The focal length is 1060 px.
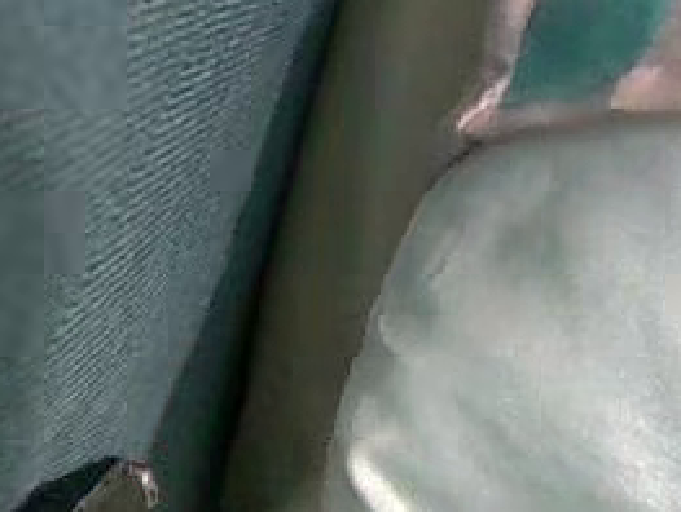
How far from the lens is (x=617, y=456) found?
0.093 meters

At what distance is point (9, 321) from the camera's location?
0.086 metres

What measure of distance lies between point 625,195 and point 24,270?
5.2cm

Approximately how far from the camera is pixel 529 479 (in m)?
0.100

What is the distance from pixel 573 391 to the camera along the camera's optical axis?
3.74 inches

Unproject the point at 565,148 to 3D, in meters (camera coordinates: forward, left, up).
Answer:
(0.103, -0.022, 0.010)

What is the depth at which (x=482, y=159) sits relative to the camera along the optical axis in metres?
0.113

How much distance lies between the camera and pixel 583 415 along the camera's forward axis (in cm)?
9.4

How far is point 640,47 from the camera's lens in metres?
0.101

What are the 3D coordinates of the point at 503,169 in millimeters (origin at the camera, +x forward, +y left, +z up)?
(109, -17, 9)

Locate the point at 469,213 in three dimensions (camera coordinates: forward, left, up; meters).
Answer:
(0.110, -0.013, 0.004)

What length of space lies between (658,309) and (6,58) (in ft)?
0.185

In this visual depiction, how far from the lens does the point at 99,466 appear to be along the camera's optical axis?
4.04 inches

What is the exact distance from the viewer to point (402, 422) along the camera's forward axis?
11.0cm
